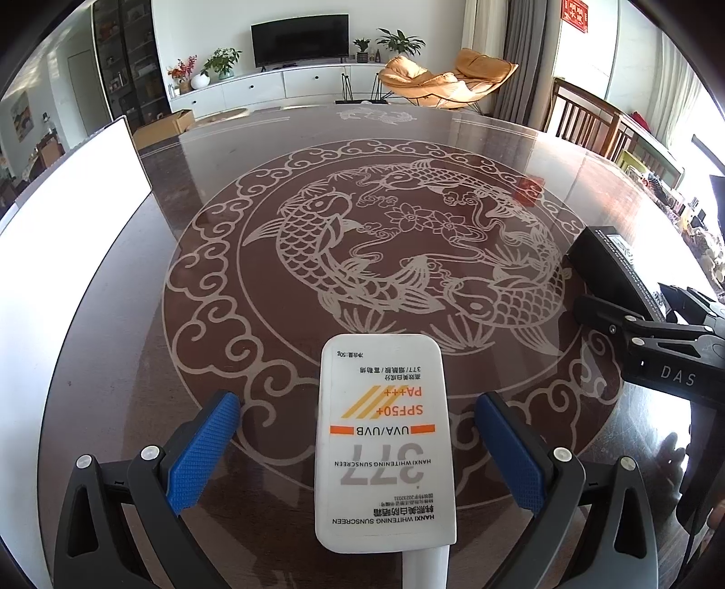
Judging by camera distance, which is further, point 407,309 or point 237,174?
point 237,174

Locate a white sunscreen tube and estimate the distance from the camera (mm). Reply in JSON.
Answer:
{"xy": [383, 435], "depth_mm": 87}

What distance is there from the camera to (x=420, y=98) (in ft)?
4.14

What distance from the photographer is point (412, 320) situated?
5.34 inches

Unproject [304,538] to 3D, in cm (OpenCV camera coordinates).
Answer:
(-1.9, 8.7, 8.0)

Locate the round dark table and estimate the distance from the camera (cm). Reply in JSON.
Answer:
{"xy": [363, 190], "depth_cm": 20.1}

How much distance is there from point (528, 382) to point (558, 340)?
0.04m

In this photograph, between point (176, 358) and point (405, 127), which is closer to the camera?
point (176, 358)

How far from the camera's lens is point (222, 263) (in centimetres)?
15.9

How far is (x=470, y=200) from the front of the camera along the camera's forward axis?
7.78 inches

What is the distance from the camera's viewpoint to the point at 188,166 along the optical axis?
0.26 meters

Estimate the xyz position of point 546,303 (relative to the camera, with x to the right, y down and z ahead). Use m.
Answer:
(0.118, -0.006, 0.141)

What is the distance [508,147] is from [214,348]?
39.8cm

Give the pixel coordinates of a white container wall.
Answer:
[68, 218]

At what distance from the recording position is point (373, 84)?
6.012 feet

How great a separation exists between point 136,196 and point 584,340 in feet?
1.31

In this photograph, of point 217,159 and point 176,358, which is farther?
point 217,159

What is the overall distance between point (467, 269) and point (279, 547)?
0.17m

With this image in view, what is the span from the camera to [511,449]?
0.241 ft

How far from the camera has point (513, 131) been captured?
335 millimetres
